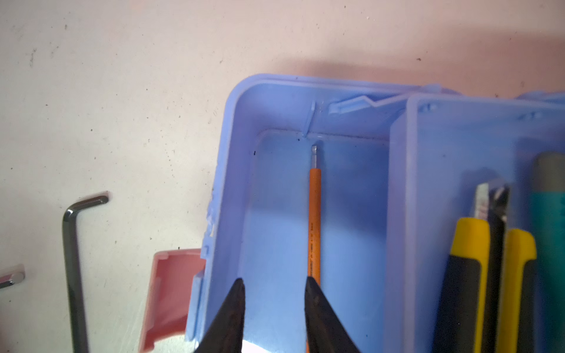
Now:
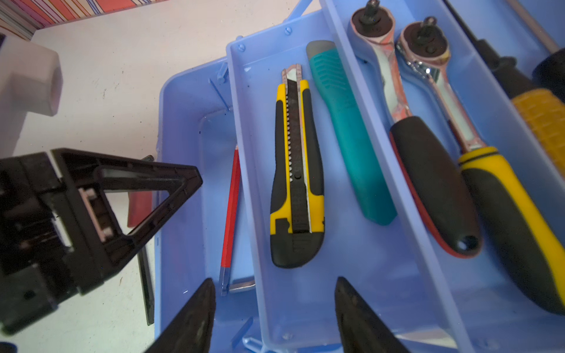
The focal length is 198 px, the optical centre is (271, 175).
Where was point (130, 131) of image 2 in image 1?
[74, 140]
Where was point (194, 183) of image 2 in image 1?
moved
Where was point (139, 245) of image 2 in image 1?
moved
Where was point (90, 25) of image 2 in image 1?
out of view
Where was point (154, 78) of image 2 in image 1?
[119, 57]
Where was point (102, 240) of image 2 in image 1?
moved
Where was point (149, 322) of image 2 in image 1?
out of view
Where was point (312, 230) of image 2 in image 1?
out of view
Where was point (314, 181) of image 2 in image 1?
out of view
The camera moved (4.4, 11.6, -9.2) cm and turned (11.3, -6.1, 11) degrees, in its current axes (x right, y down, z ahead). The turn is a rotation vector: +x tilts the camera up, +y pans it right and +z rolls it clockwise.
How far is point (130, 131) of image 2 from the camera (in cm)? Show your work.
Same point in image 1: (74, 140)
Lens distortion: small
With the camera's turn undone = (74, 140) rotated by (-11.3, 6.1, -11) degrees = (112, 213)
Parallax in y = 213 − 131 = 82 px
Pixels from centre = 213 − 175 = 38 px
Depth = (focal length × move down − pixels from centre × move ahead) ÷ parallax = (198 × 11.6 − 38 × (-9.2)) ÷ 82 = (2296.8 − (-349.6)) ÷ 82 = 2646.4 ÷ 82 = 32.3 cm
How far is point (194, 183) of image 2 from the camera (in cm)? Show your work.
Same point in image 1: it moved, so can't triangulate
Depth by eye ≈ 15.9 cm
